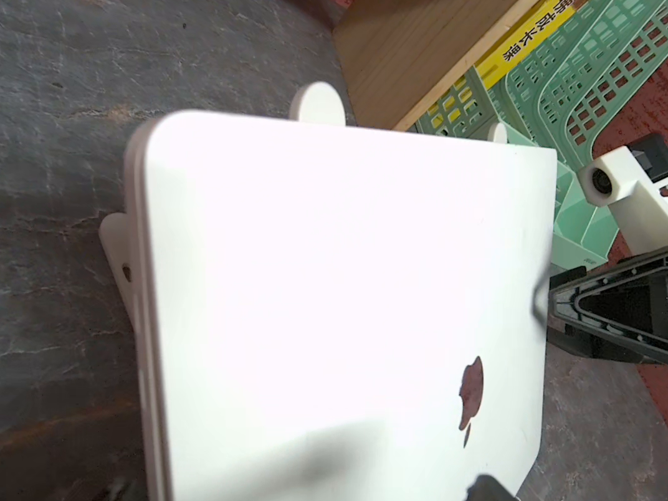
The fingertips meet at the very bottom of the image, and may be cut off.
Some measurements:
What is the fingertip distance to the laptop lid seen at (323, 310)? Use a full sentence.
From the end effector fingertips to the laptop lid seen at (323, 310) it is 4.0 centimeters.
